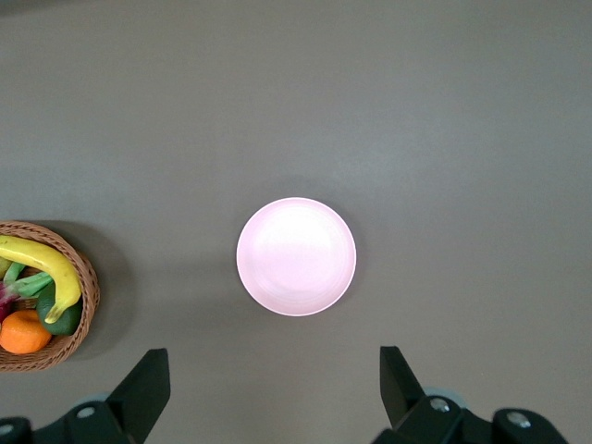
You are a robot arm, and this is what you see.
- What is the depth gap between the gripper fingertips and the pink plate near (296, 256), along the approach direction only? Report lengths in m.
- approximately 0.441m
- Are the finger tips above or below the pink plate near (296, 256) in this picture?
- below
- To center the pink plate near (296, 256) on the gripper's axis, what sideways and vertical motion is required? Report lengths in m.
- 0.012m right and 0.048m down
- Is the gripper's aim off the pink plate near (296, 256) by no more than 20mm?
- no
